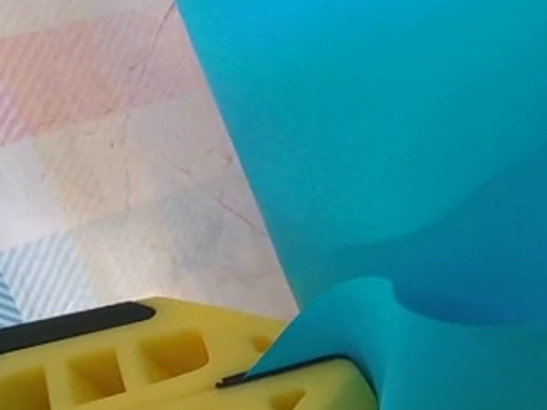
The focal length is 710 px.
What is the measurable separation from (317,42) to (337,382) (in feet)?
0.161

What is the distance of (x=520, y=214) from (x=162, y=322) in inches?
2.66

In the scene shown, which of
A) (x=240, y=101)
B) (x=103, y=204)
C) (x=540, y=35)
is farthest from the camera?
(x=103, y=204)

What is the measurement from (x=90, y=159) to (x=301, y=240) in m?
0.124

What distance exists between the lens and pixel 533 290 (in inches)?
3.01

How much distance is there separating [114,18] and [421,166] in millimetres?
100

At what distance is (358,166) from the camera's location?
0.326ft

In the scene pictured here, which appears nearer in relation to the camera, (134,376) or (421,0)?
(421,0)

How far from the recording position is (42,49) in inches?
9.03

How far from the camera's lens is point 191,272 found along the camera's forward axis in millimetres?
185

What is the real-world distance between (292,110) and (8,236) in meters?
0.412

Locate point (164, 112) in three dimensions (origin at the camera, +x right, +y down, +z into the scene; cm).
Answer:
(-2.3, -1.9, 16.0)

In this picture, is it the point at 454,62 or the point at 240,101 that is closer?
the point at 454,62

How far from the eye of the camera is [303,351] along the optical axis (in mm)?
109

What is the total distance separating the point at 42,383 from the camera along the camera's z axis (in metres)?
0.117

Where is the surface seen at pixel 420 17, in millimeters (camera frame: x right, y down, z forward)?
(16, -21, 79)

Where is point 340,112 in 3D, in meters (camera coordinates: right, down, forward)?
(0.009, -0.013, 0.099)

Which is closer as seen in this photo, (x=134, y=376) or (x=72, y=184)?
(x=134, y=376)

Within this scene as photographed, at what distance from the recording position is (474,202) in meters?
0.081

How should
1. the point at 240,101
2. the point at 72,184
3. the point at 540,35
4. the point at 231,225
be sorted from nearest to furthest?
the point at 540,35 < the point at 240,101 < the point at 231,225 < the point at 72,184

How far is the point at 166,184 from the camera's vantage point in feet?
0.579

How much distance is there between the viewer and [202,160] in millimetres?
152

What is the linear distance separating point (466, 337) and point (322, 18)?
4.7cm
